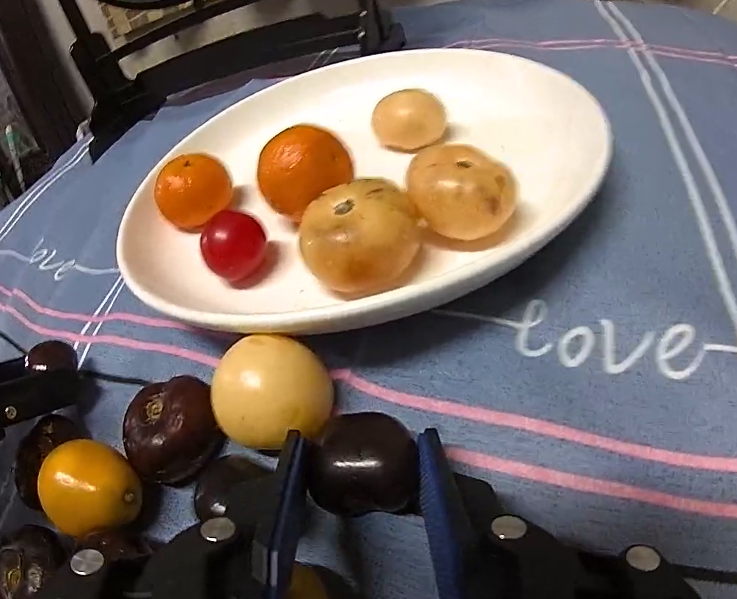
viewer distance to the white oval plate located at x=548, y=93 (centimeters): 22
depth of the surface at x=139, y=325 (centimeters): 20
greater camera distance (the red cherry tomato located at x=234, y=245, the black stand located at x=273, y=39): black stand
the pale yellow fruit located at x=273, y=390 depth from viewpoint (centimeters): 13
the yellow-orange fruit located at x=89, y=485/the surface at x=81, y=249 closer to camera: yellow-orange fruit located at x=89, y=485
proximity winner the surface at x=721, y=305 vs the surface at x=175, y=259: surface at x=721, y=305
